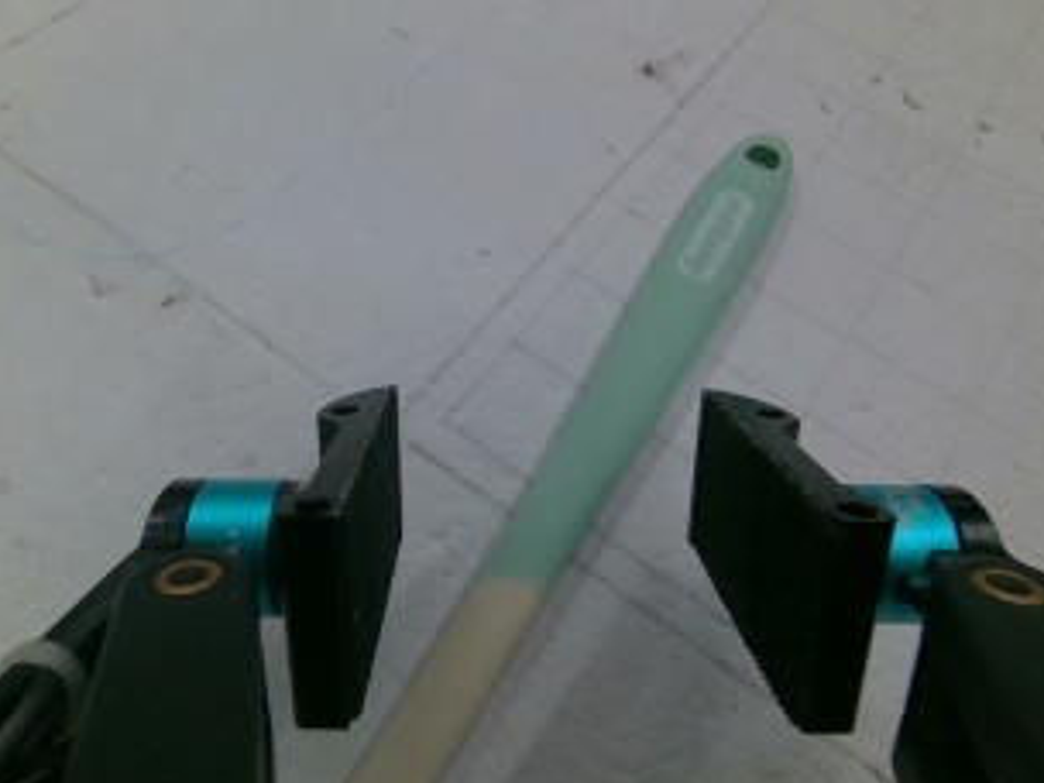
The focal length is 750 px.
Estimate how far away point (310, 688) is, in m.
0.072
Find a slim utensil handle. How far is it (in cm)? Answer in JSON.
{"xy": [643, 352], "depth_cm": 12.9}
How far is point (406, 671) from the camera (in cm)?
10.5
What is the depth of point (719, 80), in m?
0.167
